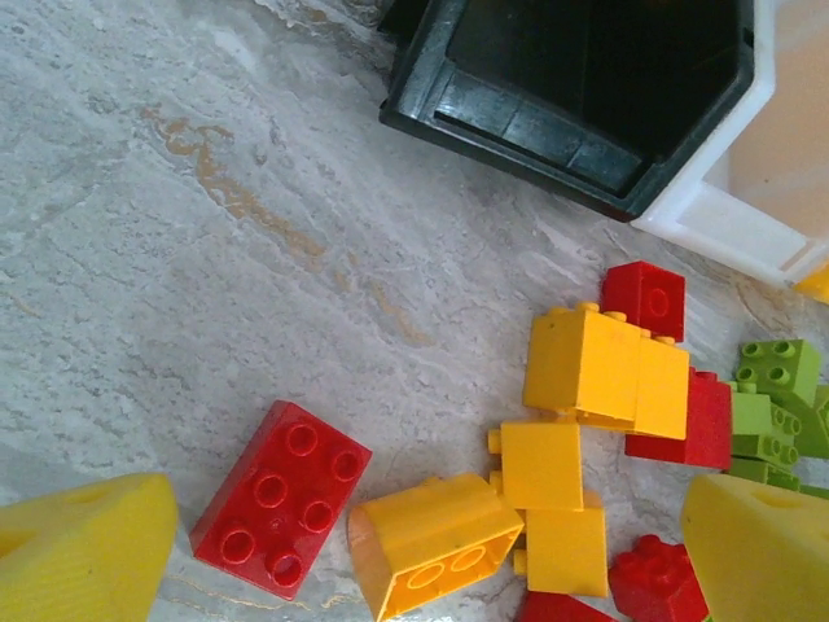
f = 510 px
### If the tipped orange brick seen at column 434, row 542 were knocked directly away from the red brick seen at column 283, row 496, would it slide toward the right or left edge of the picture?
Right.

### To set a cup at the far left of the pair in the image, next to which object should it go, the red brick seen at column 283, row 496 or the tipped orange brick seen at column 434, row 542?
The red brick.

